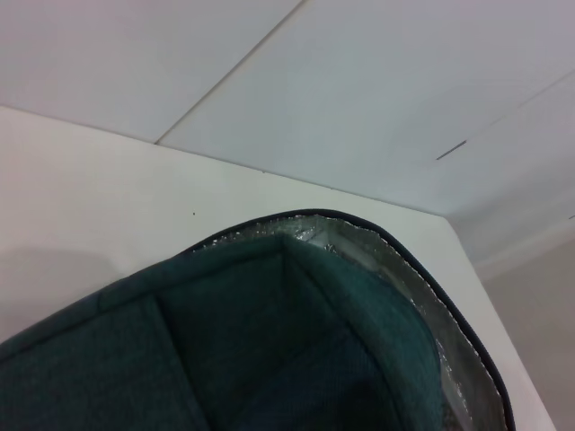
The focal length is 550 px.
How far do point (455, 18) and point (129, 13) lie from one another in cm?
26.2

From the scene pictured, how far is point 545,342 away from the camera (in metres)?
1.449

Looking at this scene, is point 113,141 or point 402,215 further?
point 402,215

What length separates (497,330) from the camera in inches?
34.41

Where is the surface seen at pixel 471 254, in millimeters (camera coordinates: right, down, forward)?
(422, 81, 1228)

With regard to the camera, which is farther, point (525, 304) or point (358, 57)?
point (525, 304)

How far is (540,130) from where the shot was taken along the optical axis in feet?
2.383

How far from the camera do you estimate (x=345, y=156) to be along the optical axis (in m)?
0.620

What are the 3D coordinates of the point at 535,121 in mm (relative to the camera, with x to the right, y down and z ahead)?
(319, -121, 694)

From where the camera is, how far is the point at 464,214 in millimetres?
960

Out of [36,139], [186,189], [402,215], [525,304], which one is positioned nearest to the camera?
[36,139]

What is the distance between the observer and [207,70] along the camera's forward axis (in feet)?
1.370

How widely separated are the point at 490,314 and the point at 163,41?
0.717 meters

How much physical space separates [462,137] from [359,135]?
16.2 cm

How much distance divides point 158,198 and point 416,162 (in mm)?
368

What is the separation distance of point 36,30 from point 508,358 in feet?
2.596

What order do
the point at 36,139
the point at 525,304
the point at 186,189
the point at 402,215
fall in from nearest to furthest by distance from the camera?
the point at 36,139 → the point at 186,189 → the point at 402,215 → the point at 525,304

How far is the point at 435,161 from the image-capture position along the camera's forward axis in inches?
27.93

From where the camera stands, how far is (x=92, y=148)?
0.425m

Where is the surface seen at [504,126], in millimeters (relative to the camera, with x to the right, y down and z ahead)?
(273, -113, 678)

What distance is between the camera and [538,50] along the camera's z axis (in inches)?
21.23

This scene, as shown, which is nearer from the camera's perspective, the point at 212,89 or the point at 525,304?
the point at 212,89

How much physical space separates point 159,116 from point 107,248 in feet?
0.404
